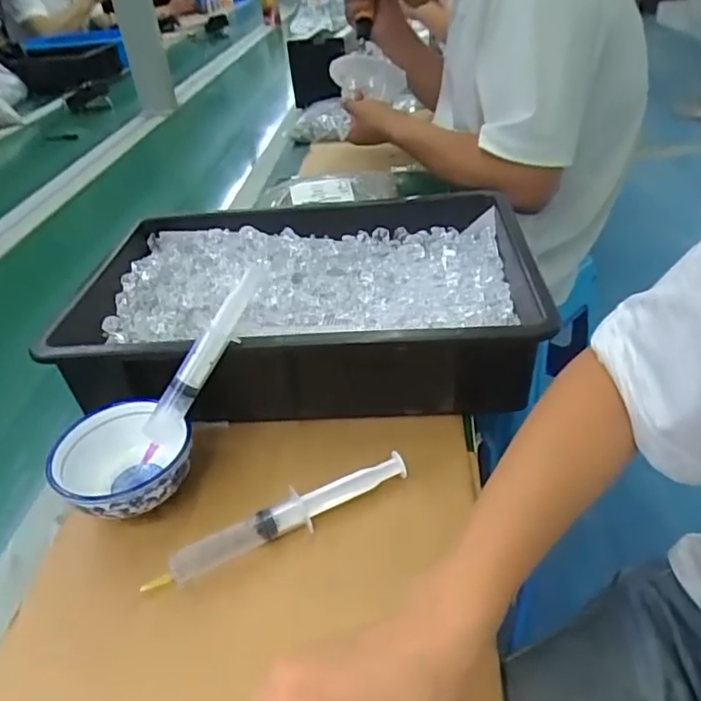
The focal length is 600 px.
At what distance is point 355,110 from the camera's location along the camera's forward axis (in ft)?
3.478

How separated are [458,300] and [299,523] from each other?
0.260 meters

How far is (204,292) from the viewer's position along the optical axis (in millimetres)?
644

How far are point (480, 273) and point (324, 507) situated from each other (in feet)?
0.923

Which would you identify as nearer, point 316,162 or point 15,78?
point 316,162

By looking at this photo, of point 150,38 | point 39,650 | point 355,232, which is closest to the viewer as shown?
point 39,650

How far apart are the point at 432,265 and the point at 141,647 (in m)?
0.428

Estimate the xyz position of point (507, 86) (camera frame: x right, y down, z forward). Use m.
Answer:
(0.192, -0.323, 0.731)

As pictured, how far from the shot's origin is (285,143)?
1.254 m

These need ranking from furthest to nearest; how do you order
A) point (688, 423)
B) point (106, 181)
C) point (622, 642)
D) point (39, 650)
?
1. point (106, 181)
2. point (622, 642)
3. point (39, 650)
4. point (688, 423)

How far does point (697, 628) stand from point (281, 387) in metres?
0.348

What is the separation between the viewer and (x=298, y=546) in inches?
15.83

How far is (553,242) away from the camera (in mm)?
952

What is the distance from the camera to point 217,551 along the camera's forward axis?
0.397m

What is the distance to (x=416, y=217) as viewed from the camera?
2.227ft

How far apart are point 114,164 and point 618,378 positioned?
4.017 ft

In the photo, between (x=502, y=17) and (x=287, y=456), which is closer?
(x=287, y=456)

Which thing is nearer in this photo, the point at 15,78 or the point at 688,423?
the point at 688,423

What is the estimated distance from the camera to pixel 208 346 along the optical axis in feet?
1.435

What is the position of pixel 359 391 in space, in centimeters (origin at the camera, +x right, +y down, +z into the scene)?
(0.7, 3.4, 49.1)

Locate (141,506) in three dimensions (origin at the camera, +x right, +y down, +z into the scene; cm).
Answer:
(-14.3, 10.7, 41.1)

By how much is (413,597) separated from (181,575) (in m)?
0.172

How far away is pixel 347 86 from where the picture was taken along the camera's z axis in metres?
1.241
